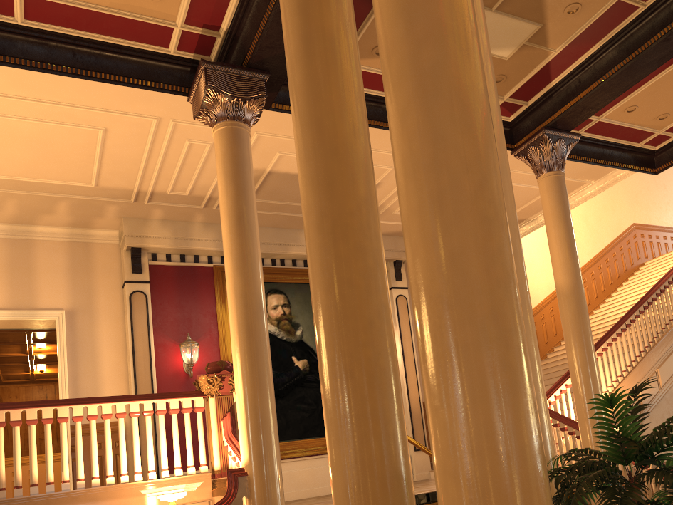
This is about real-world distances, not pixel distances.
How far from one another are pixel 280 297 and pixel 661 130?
6.69m

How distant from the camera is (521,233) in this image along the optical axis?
12730 mm

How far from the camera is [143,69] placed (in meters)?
6.75

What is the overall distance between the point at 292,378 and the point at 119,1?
6.60m

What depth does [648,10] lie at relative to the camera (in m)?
6.71

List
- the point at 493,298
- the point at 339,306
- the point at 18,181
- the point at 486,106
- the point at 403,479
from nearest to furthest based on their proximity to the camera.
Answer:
the point at 493,298 < the point at 486,106 < the point at 403,479 < the point at 339,306 < the point at 18,181

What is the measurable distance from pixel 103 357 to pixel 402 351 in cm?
529

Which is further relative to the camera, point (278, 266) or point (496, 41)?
point (278, 266)

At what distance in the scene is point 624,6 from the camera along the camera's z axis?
6673mm

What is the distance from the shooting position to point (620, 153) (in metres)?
9.56

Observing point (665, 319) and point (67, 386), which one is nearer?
point (67, 386)

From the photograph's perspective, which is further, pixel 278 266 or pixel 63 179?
pixel 278 266

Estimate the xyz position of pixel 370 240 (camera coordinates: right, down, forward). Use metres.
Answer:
(0.15, -0.05, 2.75)

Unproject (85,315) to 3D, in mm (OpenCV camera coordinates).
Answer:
(-3962, 1025, 10235)

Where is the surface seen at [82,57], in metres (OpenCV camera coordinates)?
(-2.38, -1.78, 6.53)

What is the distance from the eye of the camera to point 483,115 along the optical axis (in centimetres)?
209

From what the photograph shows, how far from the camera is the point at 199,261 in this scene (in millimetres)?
11113

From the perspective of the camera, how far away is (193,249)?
1084cm

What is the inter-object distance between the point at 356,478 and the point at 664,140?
904 centimetres

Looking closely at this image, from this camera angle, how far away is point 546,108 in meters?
8.12

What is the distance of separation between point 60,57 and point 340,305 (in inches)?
197

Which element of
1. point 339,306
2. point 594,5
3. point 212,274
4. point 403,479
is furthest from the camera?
point 212,274

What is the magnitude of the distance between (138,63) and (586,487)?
612 centimetres
